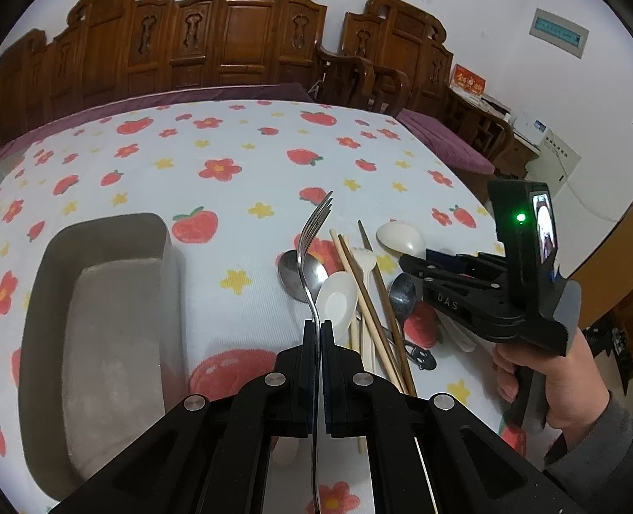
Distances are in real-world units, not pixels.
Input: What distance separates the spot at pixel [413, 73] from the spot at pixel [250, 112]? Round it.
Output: Approximately 118 centimeters
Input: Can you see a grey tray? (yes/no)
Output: Yes
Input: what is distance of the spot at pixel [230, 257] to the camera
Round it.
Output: Approximately 23 centimeters
